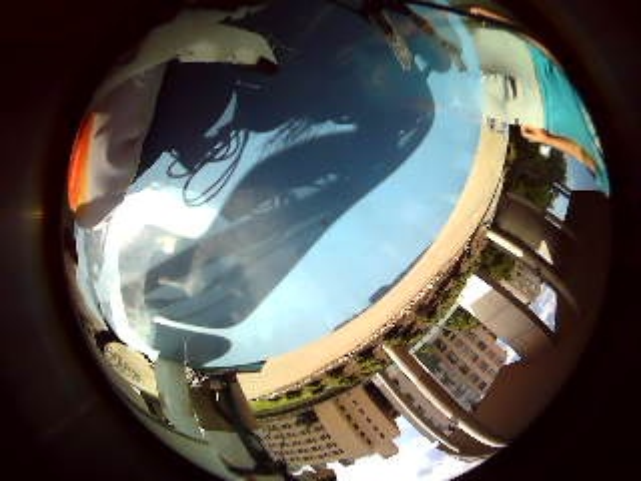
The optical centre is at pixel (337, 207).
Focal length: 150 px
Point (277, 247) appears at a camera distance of 128 mm.
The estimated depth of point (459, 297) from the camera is 4209 mm.
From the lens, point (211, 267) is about 104 mm away.
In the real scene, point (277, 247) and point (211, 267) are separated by 63 mm, point to point.
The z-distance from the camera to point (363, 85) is 95 mm.
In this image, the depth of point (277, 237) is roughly 123 mm.
